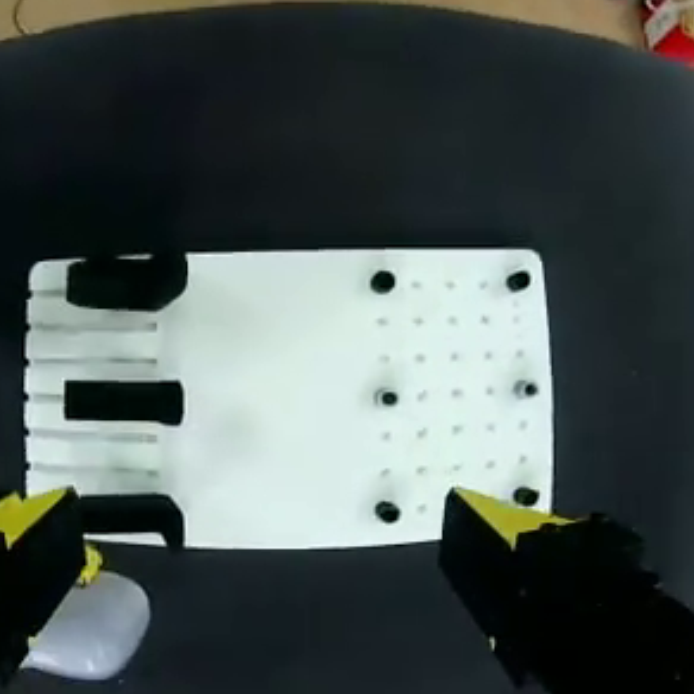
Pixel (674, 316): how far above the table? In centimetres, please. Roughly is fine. about 0 centimeters
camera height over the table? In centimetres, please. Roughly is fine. about 26 centimeters
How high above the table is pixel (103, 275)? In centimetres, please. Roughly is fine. about 3 centimeters
